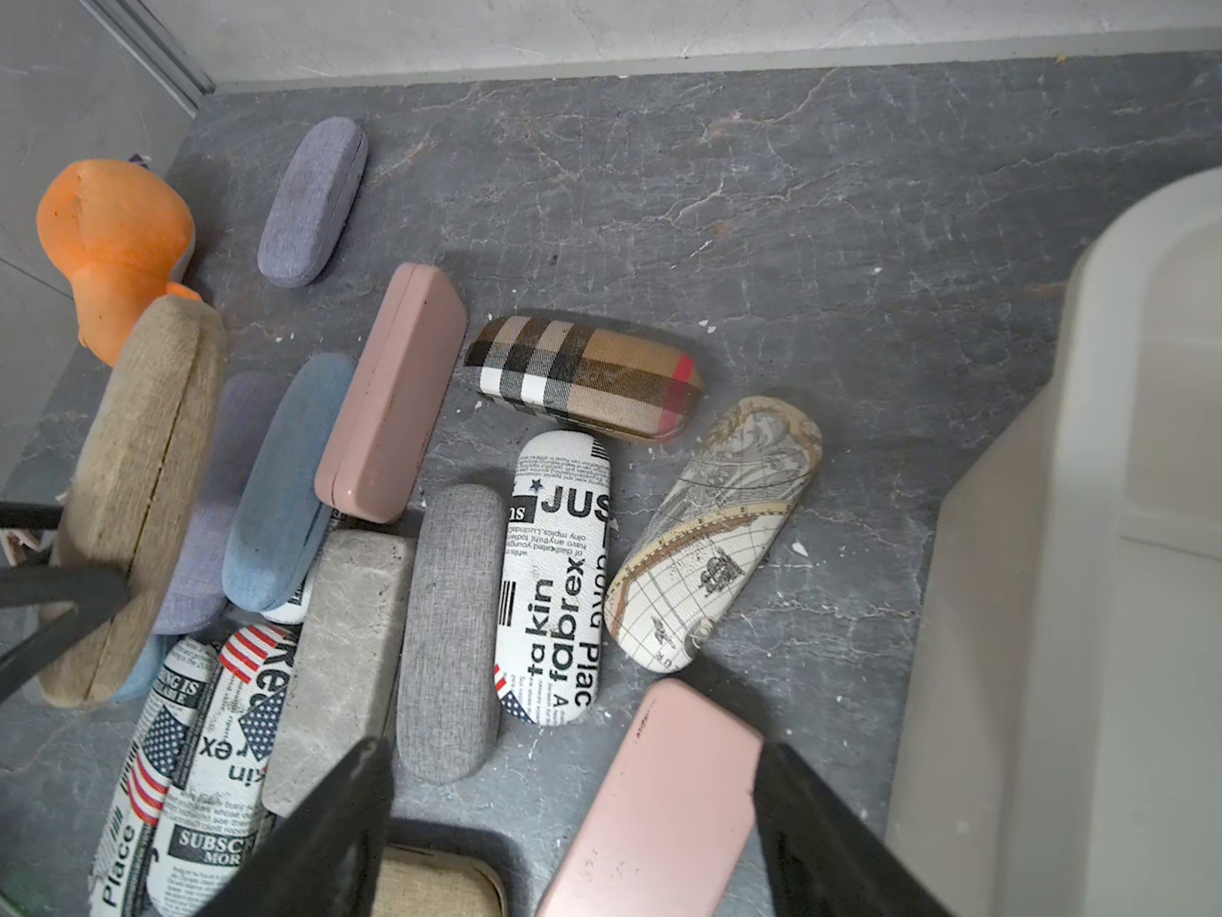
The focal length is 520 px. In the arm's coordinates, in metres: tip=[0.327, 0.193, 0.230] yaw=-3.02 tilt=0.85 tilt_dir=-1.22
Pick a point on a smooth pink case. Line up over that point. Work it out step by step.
Smooth pink case: at (657, 797)
Where the gripper would land: (675, 708)
Offset right in the picture ≈ -0.010 m
Offset up in the picture ≈ -0.036 m
Picture right, in the arm's axes = (cos(yaw), sin(yaw)) = (cos(-3.02), sin(-3.02)) = (-0.993, -0.121)
Picture up, in the arm's axes = (-sin(yaw), cos(yaw)) = (0.121, -0.993)
Move = offset right × picture right + offset up × picture up = -0.010 × (-0.993, -0.121) + (-0.036) × (0.121, -0.993) = (0.006, 0.037) m
New position = tip + move = (0.327, 0.193) + (0.006, 0.037) = (0.333, 0.230) m
Distance to move = √(0.006² + 0.037²) = 0.037 m
Lined up to begin with (within 0.02 m)? 0.037 ≥ 0.02, so no
